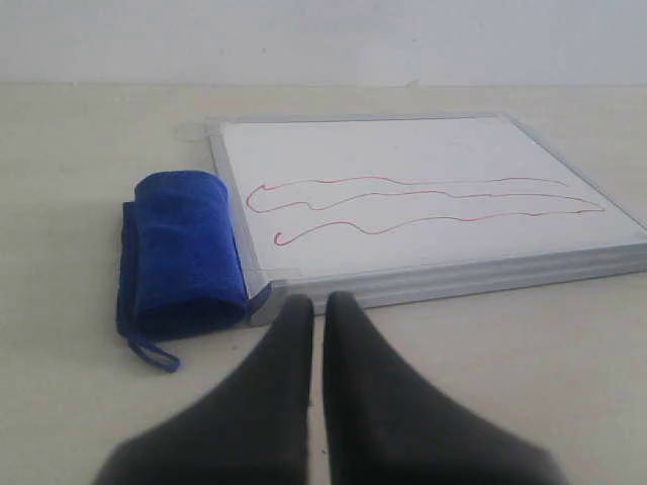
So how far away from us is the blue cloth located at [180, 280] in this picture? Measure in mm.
That's 316mm.
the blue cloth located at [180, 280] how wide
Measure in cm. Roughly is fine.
Something like 9cm.
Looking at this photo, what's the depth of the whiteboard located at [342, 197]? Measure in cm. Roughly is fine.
About 48cm.
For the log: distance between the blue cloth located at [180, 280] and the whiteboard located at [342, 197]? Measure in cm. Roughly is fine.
Best guess: 20cm.
